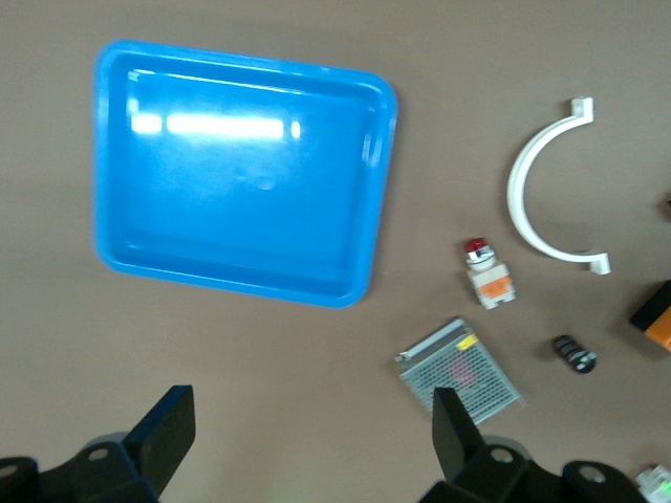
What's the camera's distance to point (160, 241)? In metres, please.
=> 0.511 metres
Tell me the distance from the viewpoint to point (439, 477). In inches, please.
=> 22.3 inches
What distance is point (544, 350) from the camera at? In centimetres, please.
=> 51.2 centimetres
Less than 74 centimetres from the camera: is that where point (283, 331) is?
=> yes
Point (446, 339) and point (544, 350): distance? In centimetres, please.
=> 13.6 centimetres
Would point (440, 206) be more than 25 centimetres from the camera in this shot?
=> yes
